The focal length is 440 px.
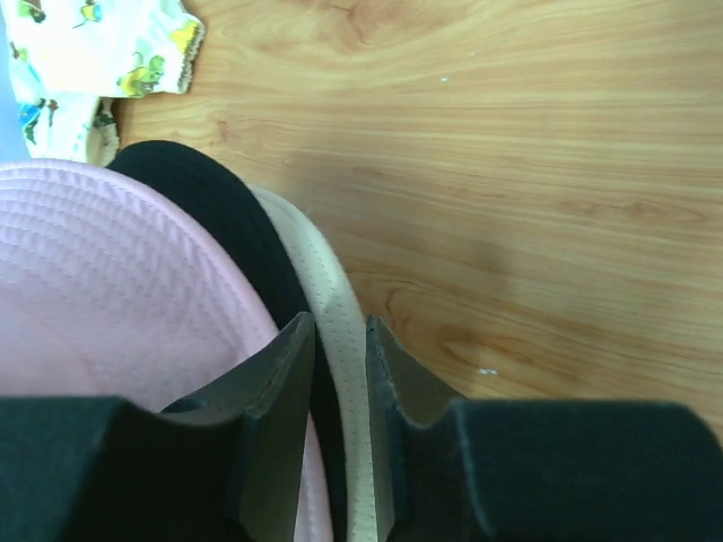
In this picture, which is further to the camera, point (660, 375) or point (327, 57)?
point (327, 57)

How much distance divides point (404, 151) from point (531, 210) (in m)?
0.087

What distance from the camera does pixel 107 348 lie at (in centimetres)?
12.2

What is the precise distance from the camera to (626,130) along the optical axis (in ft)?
0.618

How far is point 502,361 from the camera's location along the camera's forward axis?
0.708ft

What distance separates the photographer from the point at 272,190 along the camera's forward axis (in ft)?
1.123

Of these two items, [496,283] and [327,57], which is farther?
[327,57]

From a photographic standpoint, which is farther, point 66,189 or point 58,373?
point 66,189

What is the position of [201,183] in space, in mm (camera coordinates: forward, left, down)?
(179, 64, -35)

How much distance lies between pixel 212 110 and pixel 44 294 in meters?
0.326

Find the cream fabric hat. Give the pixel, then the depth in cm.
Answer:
(328,294), 15.7 cm

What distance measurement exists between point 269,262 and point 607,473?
0.139 m

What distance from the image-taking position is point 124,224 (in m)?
0.144

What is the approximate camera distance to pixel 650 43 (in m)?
0.185

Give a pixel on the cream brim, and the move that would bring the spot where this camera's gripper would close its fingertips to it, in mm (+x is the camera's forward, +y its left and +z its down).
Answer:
[324,269], offset (12, 6, -19)

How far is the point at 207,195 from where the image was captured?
0.574 feet

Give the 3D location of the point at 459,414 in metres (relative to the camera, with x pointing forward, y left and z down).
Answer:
(0.036, -0.008, 0.012)

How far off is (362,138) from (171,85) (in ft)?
0.853

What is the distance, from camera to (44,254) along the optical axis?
0.134 metres
